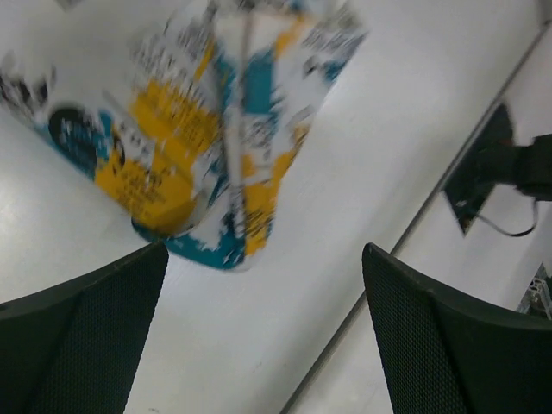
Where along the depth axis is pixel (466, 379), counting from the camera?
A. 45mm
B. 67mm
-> B. 67mm
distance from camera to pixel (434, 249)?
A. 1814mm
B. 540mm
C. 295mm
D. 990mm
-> B. 540mm
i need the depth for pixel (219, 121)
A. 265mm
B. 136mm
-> A. 265mm
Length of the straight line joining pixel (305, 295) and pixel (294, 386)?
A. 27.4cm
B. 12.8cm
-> B. 12.8cm
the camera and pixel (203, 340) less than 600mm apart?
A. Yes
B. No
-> A. Yes
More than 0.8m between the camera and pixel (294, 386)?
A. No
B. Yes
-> A. No
